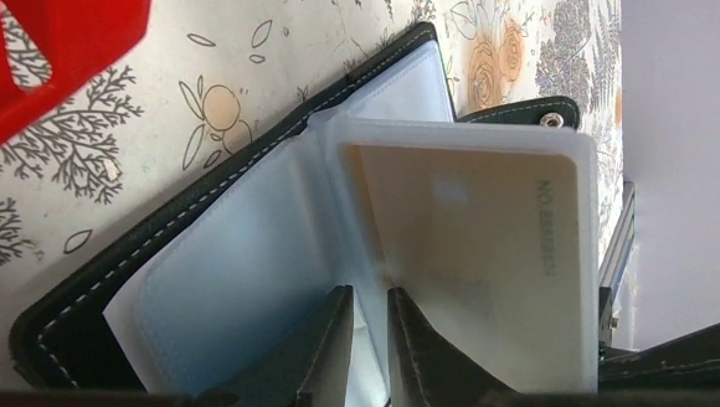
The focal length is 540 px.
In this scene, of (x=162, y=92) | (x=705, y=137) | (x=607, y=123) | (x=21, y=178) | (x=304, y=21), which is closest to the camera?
(x=21, y=178)

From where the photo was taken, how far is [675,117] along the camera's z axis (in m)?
0.59

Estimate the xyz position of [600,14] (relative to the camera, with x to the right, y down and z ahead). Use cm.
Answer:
(20.0, -15.8, 44.4)

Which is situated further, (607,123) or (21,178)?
(607,123)

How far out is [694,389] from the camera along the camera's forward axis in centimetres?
13.5

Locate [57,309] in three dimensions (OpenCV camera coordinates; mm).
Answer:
(-49, 17, 87)

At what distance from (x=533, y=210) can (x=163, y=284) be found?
8.4cm

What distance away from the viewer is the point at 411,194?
13.9 centimetres

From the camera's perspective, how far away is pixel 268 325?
13.2 cm

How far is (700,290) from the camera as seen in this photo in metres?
0.67

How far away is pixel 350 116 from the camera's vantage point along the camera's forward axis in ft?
0.48

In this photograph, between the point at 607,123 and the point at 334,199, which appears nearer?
the point at 334,199

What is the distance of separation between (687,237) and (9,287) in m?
0.73

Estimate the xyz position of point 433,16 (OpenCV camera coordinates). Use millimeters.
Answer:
(27, -68, 196)

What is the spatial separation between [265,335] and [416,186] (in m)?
0.05

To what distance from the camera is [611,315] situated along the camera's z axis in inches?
21.09

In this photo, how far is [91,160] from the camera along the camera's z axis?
9.3cm

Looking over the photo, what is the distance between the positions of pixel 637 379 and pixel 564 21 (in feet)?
0.88

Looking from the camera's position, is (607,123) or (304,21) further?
(607,123)

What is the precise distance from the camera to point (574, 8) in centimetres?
36.9

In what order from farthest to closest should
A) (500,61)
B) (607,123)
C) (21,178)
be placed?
(607,123) > (500,61) > (21,178)

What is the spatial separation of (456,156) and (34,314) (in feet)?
0.30

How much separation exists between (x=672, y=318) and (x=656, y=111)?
291mm
